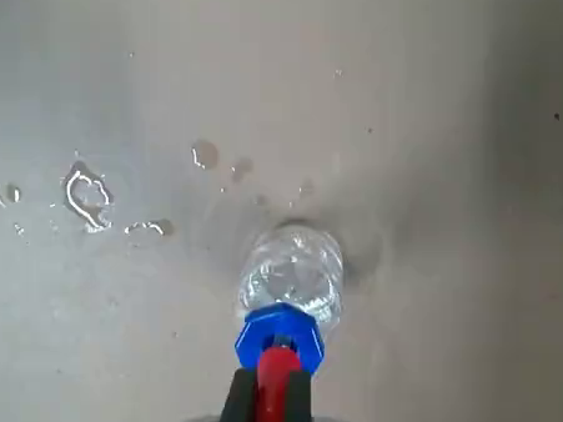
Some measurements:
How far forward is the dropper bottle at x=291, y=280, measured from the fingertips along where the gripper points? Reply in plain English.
The gripper's remaining advance to be level with the dropper bottle at x=291, y=280 is 75 millimeters.
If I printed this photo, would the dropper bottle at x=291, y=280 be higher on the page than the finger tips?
Yes.
